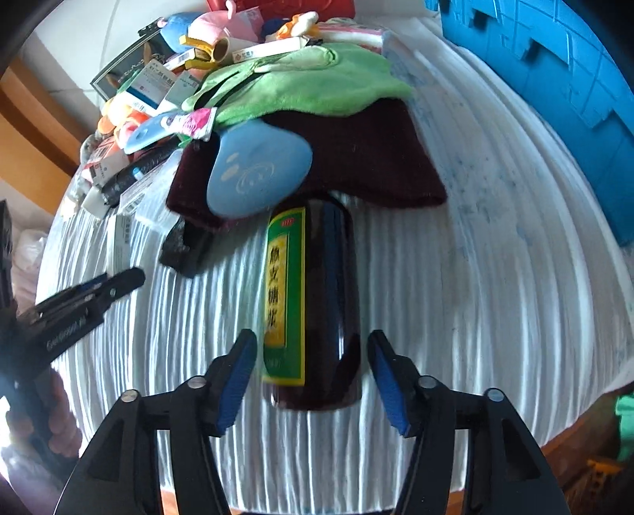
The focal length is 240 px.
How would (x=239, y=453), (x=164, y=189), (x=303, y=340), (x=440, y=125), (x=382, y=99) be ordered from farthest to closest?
(x=164, y=189) > (x=440, y=125) > (x=382, y=99) > (x=239, y=453) > (x=303, y=340)

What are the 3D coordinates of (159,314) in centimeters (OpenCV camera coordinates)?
(-12.7, 3.6, 17.1)

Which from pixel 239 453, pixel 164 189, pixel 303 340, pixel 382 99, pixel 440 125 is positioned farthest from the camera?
pixel 164 189

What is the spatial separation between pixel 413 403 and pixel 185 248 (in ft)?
0.545

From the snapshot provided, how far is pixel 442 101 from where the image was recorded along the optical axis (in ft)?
0.601

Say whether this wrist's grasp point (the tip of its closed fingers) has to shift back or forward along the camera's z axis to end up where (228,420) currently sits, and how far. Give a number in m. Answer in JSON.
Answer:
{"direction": "back", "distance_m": 0.061}

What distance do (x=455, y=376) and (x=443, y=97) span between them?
262 mm

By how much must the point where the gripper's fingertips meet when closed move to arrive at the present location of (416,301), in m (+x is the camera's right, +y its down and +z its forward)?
(0.060, -0.018, 0.006)

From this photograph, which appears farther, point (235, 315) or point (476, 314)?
point (235, 315)

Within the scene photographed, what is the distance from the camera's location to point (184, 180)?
13.3cm

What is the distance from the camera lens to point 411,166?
145 millimetres

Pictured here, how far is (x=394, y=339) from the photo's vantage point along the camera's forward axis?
0.431ft

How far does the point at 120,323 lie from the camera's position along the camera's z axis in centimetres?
17.8

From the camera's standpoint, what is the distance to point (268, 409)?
0.432ft

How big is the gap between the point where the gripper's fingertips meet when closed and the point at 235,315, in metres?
0.060

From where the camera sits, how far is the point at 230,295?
0.163 m

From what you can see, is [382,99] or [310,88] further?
[382,99]

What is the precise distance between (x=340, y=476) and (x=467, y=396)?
0.099 meters

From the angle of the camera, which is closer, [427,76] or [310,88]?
[310,88]

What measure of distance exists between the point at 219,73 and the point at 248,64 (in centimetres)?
3.6

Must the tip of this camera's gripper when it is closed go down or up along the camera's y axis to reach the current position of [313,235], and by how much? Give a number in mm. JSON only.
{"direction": "up", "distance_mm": 54}

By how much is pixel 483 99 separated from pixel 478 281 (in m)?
0.227

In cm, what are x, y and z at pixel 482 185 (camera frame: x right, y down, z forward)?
(13.1, -6.5, 14.7)

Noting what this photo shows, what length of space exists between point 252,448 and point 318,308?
10.8 centimetres

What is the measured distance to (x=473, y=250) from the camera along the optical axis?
13.6 cm

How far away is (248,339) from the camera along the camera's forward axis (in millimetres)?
104

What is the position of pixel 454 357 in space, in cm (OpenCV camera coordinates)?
(8.3, 5.1, 12.0)
